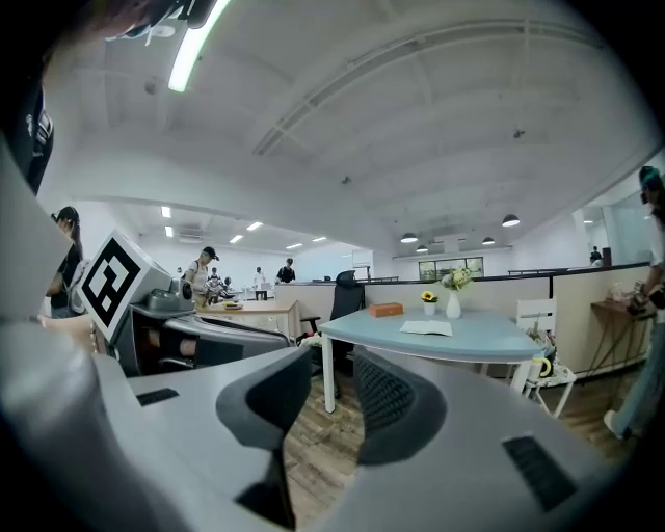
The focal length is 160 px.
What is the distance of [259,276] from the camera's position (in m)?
5.503

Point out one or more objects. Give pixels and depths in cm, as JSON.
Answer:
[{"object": "notebook", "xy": [426, 327], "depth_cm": 79.4}]

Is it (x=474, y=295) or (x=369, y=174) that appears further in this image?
(x=369, y=174)

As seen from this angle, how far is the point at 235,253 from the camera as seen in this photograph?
5.350m

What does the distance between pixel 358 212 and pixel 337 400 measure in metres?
4.527

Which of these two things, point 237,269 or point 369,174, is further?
point 237,269

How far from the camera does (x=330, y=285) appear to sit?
1.986 metres

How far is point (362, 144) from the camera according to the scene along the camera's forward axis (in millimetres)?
2567

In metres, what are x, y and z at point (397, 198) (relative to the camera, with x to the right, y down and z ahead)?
(1.977, -2.134, 4.313)

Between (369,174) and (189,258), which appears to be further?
(189,258)

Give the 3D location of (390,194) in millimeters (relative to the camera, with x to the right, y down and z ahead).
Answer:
(1694, -2179, 4170)

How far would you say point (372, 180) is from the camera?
363.6 cm

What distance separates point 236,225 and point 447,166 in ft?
21.217

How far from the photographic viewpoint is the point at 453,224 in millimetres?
5213

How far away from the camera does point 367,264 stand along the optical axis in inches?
250.75

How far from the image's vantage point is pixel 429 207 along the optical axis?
14.801 ft

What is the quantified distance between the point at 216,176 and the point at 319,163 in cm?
208.8

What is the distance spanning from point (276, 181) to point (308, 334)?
268.8 centimetres
